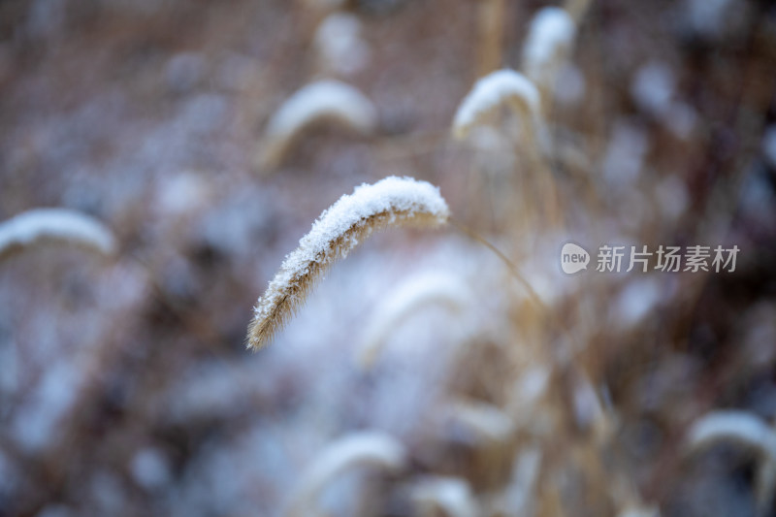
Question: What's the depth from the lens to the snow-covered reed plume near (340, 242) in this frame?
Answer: ~14.7 centimeters

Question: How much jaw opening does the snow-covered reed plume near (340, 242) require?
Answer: ~1.2 centimeters

